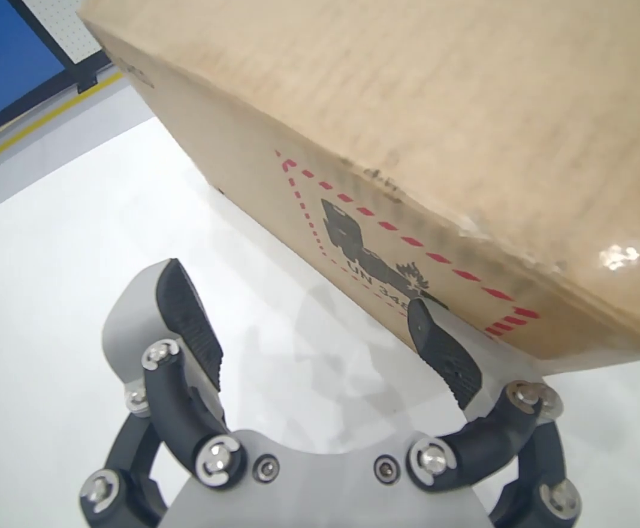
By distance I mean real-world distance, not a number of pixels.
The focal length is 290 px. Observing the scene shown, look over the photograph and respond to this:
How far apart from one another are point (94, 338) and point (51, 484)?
0.119 metres

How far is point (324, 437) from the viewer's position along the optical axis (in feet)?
0.636

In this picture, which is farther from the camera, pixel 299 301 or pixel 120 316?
pixel 299 301

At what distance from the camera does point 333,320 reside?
0.226 metres

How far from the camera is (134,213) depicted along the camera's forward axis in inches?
12.52

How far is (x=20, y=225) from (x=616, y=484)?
0.626 meters

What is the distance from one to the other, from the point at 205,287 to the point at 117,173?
217 mm

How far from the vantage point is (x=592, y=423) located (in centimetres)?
16.7

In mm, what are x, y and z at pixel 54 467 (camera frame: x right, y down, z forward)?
(-218, 167, 218)

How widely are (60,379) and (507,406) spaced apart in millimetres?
344

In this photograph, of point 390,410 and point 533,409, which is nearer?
point 533,409

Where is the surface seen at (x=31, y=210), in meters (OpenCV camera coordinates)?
(-0.369, -0.068, 0.353)

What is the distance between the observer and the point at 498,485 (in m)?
0.165

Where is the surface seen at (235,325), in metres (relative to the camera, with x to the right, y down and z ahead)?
(-0.071, 0.052, 0.241)

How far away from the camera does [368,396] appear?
19.9 centimetres

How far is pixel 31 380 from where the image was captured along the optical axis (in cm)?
25.5

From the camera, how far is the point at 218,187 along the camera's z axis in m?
0.283

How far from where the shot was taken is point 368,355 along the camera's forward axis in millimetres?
210

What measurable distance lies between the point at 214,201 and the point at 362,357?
0.715ft

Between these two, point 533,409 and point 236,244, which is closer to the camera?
point 533,409

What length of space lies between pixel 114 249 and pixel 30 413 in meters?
0.166

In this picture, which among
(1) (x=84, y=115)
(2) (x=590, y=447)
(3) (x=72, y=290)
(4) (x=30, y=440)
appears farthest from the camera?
(1) (x=84, y=115)

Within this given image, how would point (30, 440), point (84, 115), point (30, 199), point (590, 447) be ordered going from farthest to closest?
point (84, 115)
point (30, 199)
point (30, 440)
point (590, 447)
